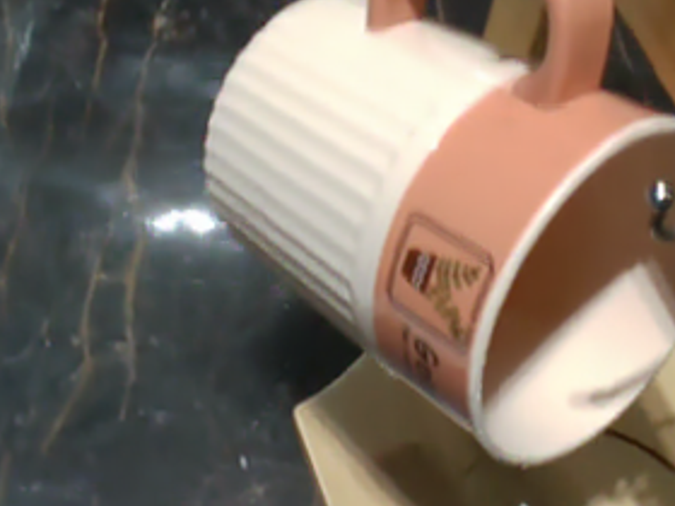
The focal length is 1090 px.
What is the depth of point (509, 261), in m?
0.21
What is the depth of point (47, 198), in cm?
41.9
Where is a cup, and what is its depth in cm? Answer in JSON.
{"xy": [432, 172], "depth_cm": 22.9}
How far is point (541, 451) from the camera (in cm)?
25.9
